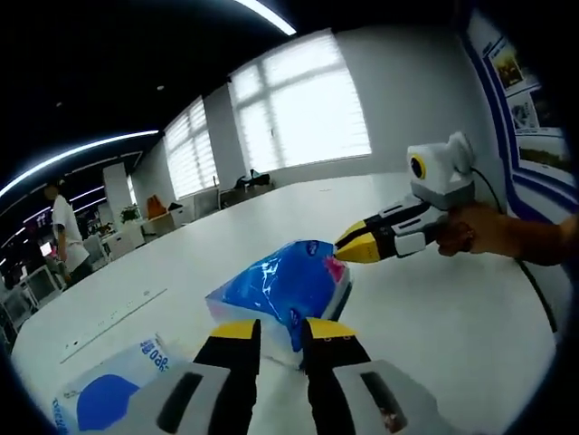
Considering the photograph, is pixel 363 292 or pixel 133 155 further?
pixel 133 155

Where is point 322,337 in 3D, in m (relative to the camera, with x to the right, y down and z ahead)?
(0.018, 0.056, 0.087)

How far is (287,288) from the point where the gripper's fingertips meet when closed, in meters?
0.028

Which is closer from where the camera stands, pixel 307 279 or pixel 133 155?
pixel 307 279

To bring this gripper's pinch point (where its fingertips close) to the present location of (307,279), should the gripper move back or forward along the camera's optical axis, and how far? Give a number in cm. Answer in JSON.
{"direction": "forward", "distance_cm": 4.6}

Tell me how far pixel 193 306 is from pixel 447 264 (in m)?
0.361

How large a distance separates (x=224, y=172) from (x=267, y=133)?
1130 mm

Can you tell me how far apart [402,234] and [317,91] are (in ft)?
7.917

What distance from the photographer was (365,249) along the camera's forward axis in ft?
0.597

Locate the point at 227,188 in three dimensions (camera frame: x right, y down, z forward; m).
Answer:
(-1.065, -0.738, 3.276)

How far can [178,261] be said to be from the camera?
426mm

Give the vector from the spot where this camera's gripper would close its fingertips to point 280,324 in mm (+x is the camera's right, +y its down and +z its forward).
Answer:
(-2, 17, 1)

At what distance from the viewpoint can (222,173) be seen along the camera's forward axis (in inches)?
127.06

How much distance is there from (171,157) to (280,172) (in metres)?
3.334

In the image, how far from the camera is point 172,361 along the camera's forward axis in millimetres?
114

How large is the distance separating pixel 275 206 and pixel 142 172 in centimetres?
626.4

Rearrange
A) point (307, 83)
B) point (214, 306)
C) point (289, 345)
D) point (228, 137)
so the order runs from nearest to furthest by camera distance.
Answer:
point (289, 345) → point (214, 306) → point (307, 83) → point (228, 137)

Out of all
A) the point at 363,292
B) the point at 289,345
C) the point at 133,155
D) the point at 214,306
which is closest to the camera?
the point at 289,345

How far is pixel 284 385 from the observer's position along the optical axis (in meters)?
0.113

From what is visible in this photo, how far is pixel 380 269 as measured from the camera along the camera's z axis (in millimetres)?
232

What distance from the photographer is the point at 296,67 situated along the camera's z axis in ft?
6.036

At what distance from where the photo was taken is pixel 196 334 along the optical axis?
7.11 inches

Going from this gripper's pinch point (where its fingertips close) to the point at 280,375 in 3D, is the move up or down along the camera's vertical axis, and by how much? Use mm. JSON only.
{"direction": "down", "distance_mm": 67}

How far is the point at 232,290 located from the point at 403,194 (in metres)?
0.658

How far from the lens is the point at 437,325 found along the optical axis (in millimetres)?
118

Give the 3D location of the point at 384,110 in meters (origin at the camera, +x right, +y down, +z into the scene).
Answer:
(1.022, -1.260, 1.531)

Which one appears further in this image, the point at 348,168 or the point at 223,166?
the point at 223,166
